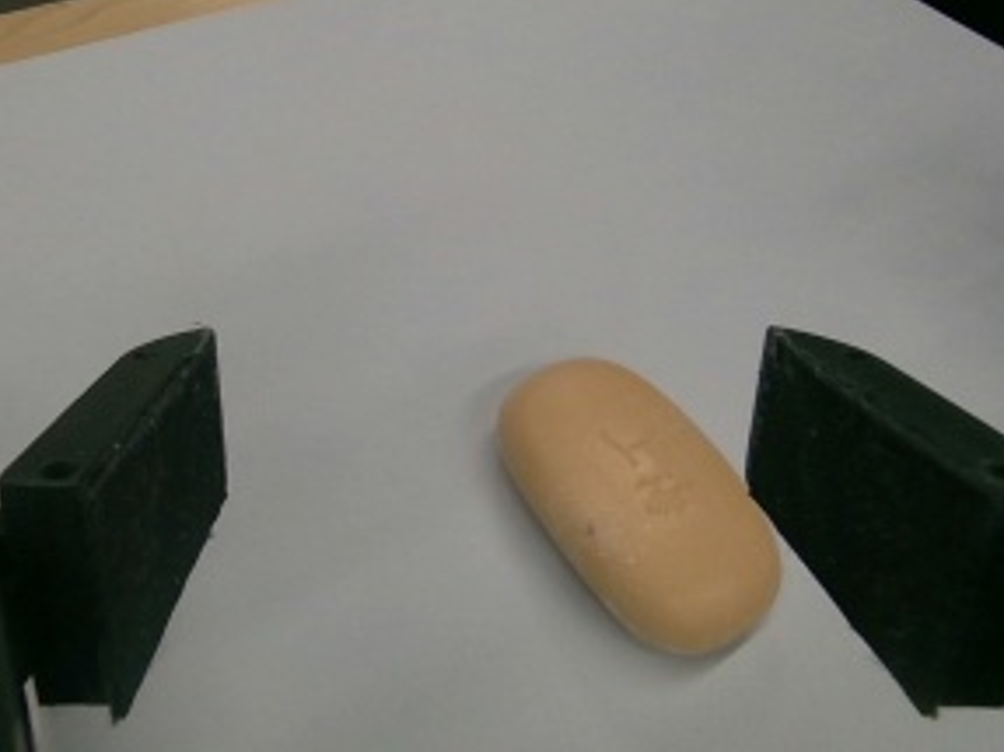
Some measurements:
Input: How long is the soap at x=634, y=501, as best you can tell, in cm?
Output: 9.0 centimetres
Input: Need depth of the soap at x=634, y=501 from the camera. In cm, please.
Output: 20.4 centimetres
